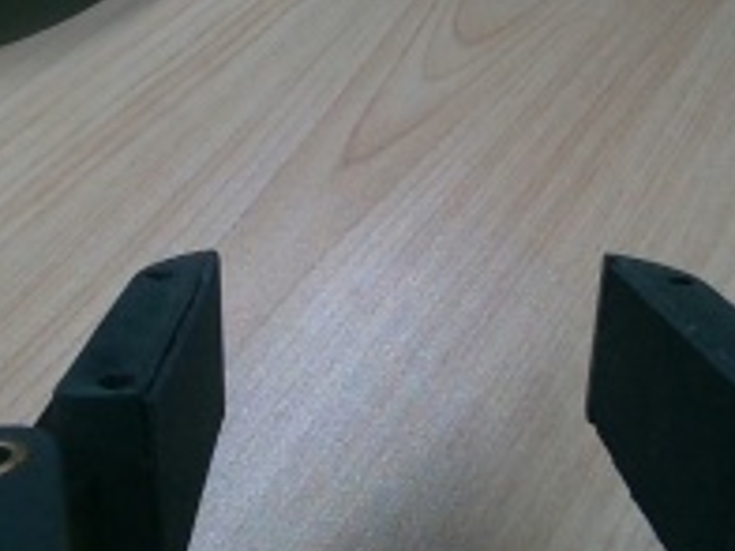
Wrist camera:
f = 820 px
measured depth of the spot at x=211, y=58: 20 cm
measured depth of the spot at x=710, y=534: 8 cm
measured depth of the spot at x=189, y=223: 17 cm
